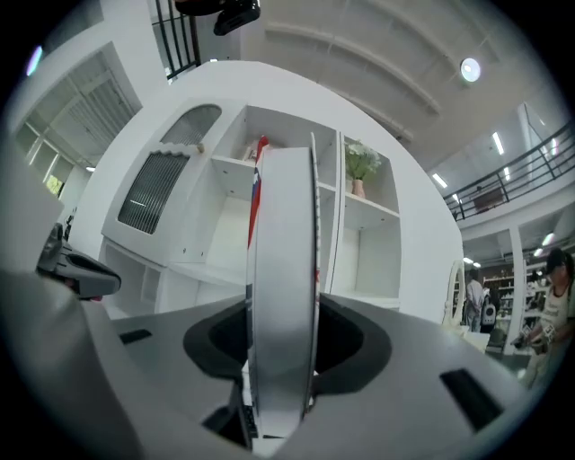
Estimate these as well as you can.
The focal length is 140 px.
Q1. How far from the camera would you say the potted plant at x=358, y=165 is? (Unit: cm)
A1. 47.4

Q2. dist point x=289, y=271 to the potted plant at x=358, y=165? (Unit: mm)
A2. 557

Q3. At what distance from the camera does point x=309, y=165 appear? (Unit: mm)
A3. 94

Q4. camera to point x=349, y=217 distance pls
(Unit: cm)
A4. 52.8

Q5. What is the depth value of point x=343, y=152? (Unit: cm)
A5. 44.3

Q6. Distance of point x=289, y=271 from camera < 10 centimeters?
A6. yep

